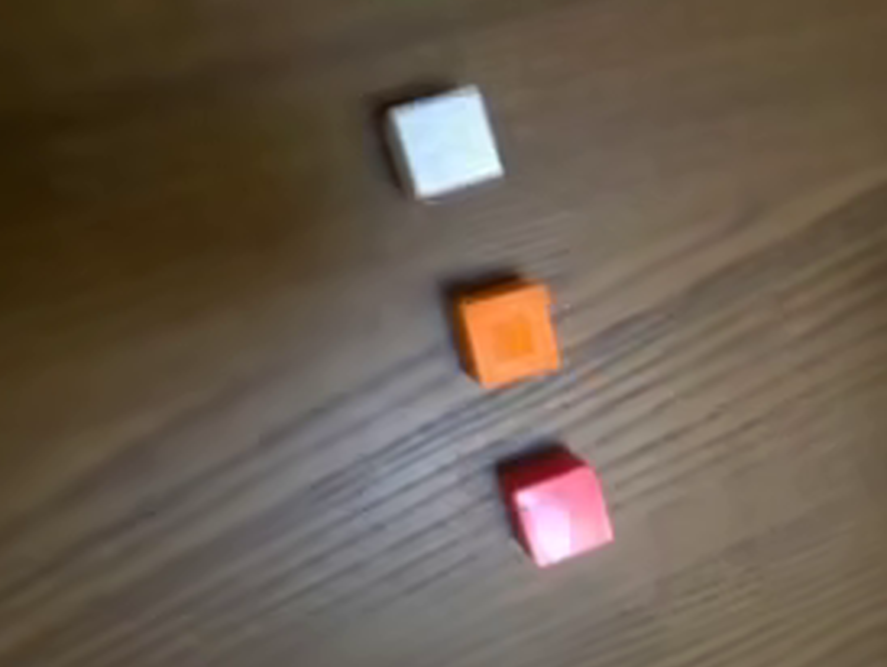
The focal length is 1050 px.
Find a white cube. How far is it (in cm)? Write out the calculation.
Location: (445, 147)
Opposite edges: (429, 97), (456, 190)
Span in the image = √((456 - 429)² + (190 - 97)²) = 97 px
True span ≈ 2.8 cm
Depth = focal length · true span / span in the image = 1050 · 2.8 / 97 = 30.3 cm
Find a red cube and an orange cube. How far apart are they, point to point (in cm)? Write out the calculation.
Red cube: at (551, 480), depth ≈ 32.2 cm
Orange cube: at (500, 315), depth ≈ 31.2 cm
Gap in the image plane ≈ 5.2 cm
Depth gap = 32.2 - 31.2 = 1.0 cm
Total distance = √(gap in the image plane² + depth gap²) = √(5.2² + 1.0²) = 5.3 cm
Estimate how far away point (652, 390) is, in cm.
35.5
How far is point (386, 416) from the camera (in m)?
0.334
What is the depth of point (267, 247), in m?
0.319
